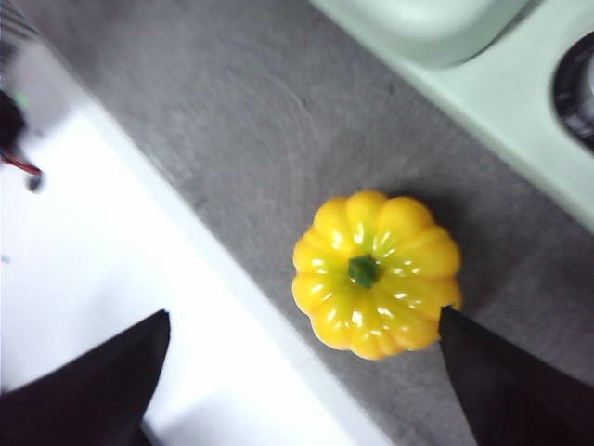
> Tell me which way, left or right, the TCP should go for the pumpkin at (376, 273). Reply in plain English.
To line up with the pumpkin at (376, 273), the gripper must shift right.
